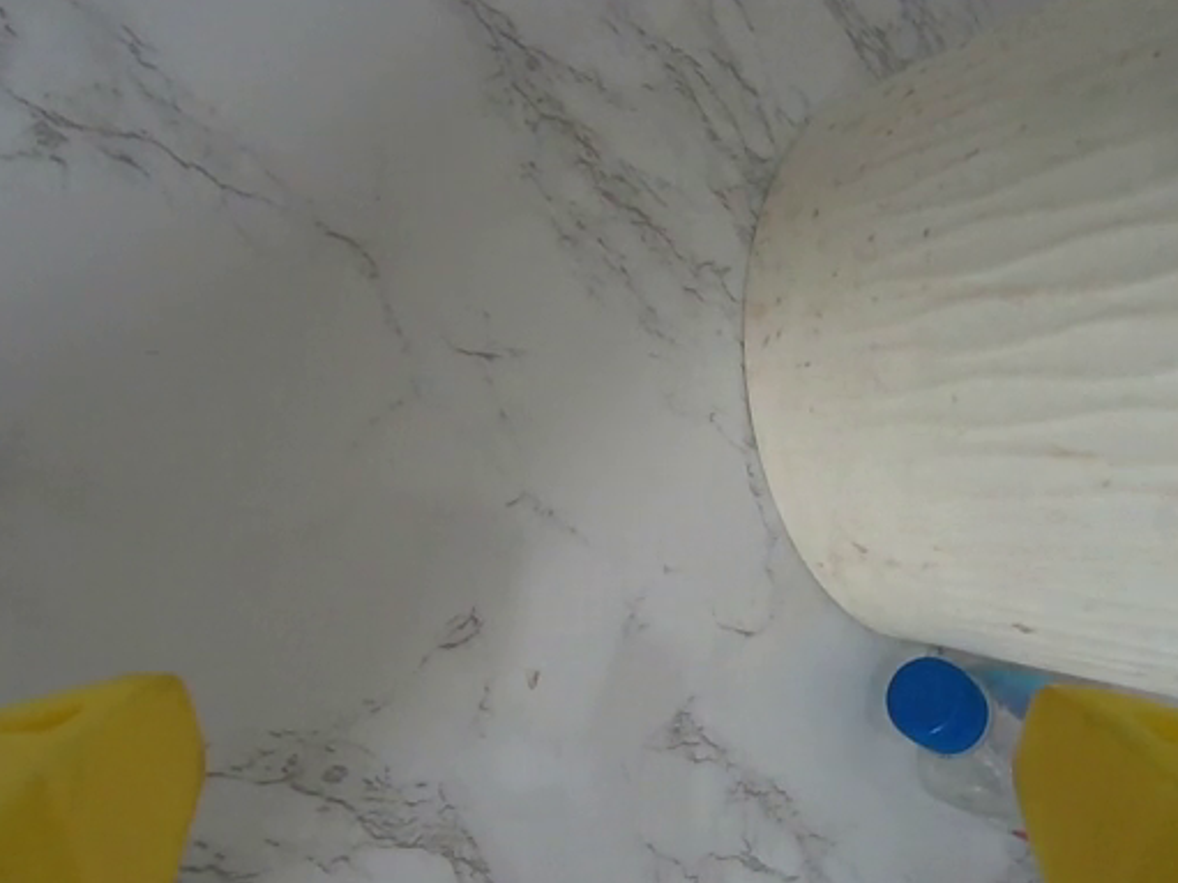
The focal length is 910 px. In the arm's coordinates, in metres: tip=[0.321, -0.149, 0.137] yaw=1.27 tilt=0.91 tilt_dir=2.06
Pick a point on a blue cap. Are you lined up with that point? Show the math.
Blue cap: at (937, 704)
Where the gripper would land, going straight down: (211, 617)
Error right in the picture ≈ 0.232 m
Error up in the picture ≈ -0.041 m
Picture right, in the arm's axes = (cos(yaw), sin(yaw)) = (cos(1.27), sin(1.27)) = (0.296, 0.955)
Picture up, in the arm's axes = (-sin(yaw), cos(yaw)) = (-0.955, 0.296)
Move = error right * picture right + error up * picture up = 0.232 * (0.296, 0.955) + (-0.041) * (-0.955, 0.296) = (0.108, 0.209) m
Target = tip + move = (0.321, -0.149) + (0.108, 0.209) = (0.429, 0.060) m
Length of the move = sqrt(0.108^2 + 0.209^2) = 0.235 m
Lined up (within 0.02 m)? 0.235 >= 0.02, so no
